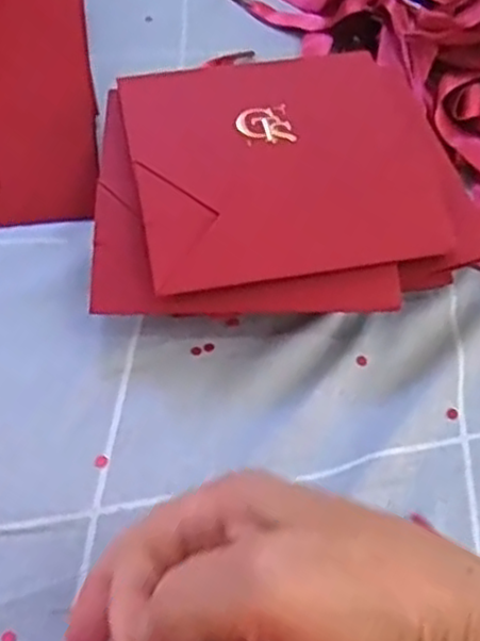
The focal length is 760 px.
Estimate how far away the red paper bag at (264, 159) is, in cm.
37.4
